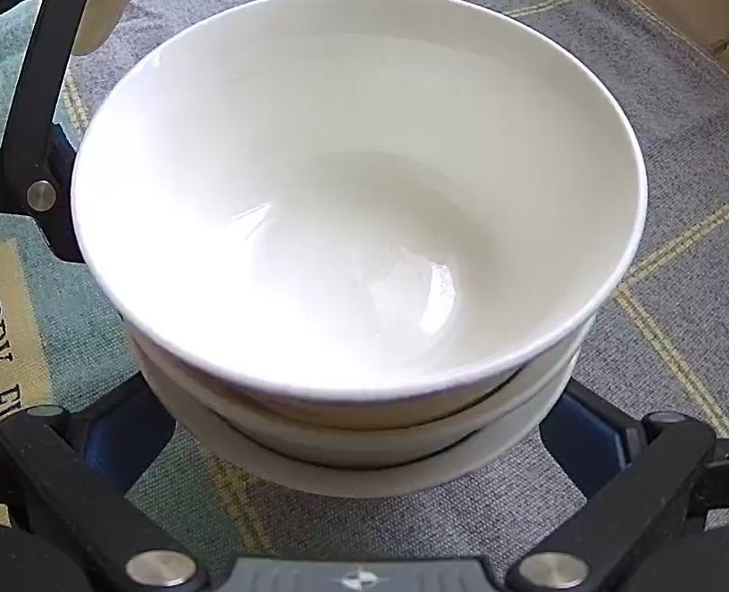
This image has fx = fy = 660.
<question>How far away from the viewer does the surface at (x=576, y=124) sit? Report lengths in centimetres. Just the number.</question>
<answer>13</answer>
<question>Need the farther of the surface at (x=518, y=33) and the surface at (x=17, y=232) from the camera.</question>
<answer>surface at (x=17, y=232)</answer>
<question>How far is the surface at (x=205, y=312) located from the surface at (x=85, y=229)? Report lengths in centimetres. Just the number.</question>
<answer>4</answer>
